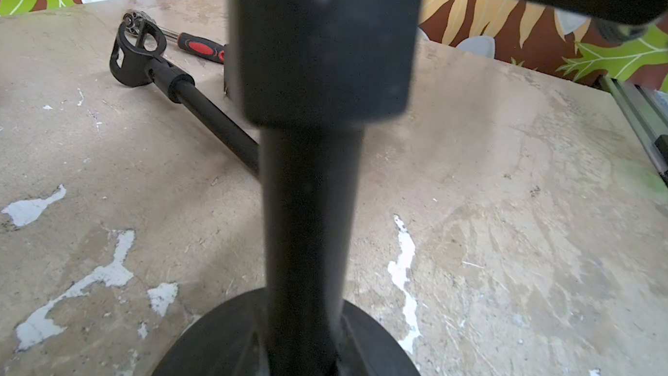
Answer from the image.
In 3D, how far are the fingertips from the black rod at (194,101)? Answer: Around 19.4cm.
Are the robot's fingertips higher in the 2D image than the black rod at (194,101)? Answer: No.
